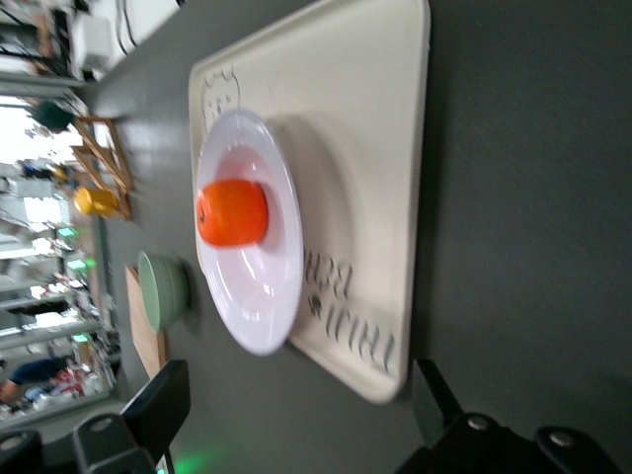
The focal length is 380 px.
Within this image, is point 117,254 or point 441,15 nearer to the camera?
point 441,15

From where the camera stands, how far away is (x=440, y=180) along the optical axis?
208 millimetres

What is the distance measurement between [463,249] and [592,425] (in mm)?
93

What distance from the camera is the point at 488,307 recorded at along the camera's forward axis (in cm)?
19.4

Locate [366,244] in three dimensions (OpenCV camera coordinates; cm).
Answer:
(3.3, 0.4, 26.1)

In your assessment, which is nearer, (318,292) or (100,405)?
(318,292)

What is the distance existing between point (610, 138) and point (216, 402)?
0.583 metres

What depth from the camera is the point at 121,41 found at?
0.869m

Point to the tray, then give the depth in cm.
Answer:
(365,147), 25.1 cm

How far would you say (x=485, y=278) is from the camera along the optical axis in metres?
0.193

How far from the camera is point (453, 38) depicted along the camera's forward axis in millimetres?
192

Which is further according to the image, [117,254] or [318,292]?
[117,254]

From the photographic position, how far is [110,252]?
4.624 ft

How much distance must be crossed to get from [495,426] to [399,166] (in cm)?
15.7

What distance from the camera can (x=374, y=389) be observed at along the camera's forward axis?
263 millimetres

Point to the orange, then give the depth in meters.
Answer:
(233, 211), 0.342 meters

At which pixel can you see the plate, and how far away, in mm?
(276,286), 366 mm

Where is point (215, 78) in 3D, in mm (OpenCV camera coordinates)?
(-118, -183, 435)

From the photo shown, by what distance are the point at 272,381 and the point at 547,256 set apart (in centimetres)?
32.0

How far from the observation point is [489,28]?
6.98 inches
